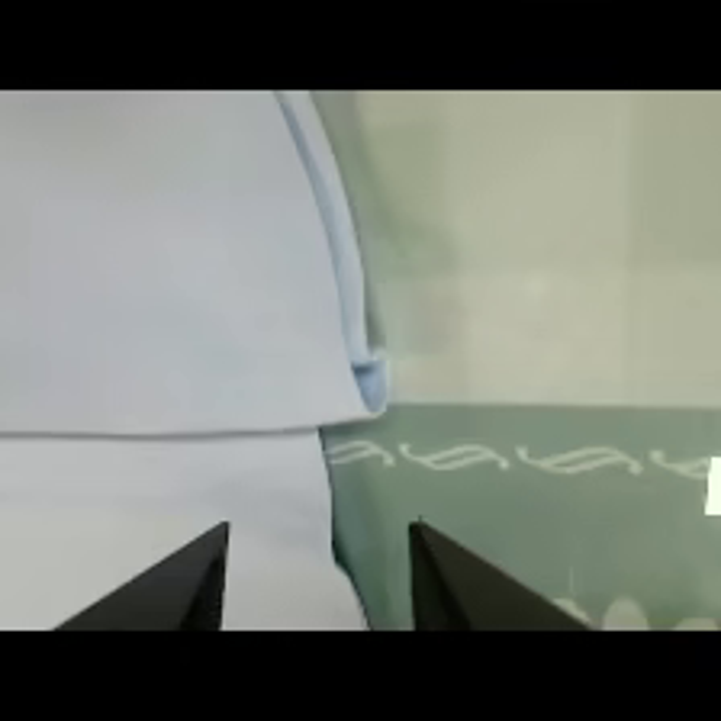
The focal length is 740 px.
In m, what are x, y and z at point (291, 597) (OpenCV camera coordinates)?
(-0.009, 0.082, 0.308)

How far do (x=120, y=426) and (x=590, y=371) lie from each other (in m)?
0.168

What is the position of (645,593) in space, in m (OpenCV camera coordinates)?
(0.111, 0.065, 0.248)

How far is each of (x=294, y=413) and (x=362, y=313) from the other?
0.047 m

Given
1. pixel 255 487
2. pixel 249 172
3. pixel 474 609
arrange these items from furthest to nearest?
pixel 255 487 > pixel 249 172 > pixel 474 609

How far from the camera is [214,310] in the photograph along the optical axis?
0.764 feet

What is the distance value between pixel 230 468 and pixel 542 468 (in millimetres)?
112

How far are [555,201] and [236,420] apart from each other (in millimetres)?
127

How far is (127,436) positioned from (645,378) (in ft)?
0.601

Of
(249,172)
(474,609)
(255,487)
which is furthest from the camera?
(255,487)

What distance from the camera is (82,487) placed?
0.311 m

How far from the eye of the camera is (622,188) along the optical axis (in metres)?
0.178

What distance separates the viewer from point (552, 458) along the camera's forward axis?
0.229 metres

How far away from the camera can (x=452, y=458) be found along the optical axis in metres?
0.241

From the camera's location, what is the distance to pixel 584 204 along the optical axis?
182 millimetres

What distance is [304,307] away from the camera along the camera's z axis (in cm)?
22.2

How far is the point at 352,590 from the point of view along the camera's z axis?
296mm

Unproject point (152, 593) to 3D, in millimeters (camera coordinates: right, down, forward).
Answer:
(-32, 38, 145)

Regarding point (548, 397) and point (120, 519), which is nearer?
point (548, 397)

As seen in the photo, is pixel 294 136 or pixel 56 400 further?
pixel 56 400

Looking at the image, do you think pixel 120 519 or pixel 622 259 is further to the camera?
pixel 120 519

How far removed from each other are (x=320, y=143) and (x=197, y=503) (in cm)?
15.5

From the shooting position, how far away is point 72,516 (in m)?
0.325
